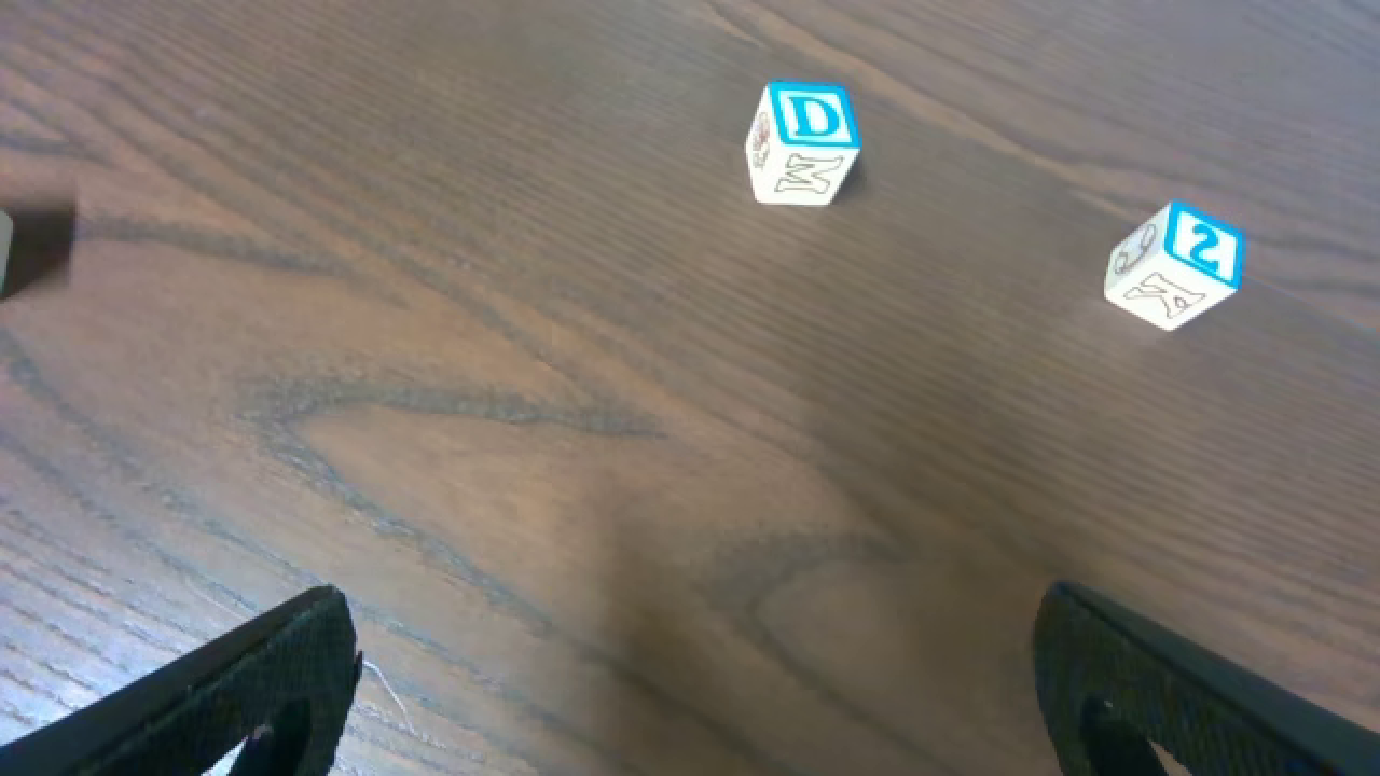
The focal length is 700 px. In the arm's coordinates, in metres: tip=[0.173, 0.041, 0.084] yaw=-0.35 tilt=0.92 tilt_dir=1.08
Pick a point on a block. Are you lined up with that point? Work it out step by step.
Block: at (803, 139)
Spot straight below the gripper: (618, 689)
Error right in the image ≈ 0.051 m
Error up in the image ≈ 0.169 m
Image right, in the arm's axes = (cos(yaw), sin(yaw)) = (cos(-0.35), sin(-0.35)) = (0.939, -0.343)
Image up, in the arm's axes = (-sin(yaw), cos(yaw)) = (0.343, 0.939)
Move = error right × image right + error up × image up = 0.051 × (0.939, -0.343) + 0.169 × (0.343, 0.939) = (0.106, 0.141) m
Target = tip + move = (0.173, 0.041) + (0.106, 0.141) = (0.279, 0.182) m
Length of the move = √(0.106² + 0.141²) = 0.176 m
Lined up (within 0.02 m)? 0.176 ≥ 0.02, so no
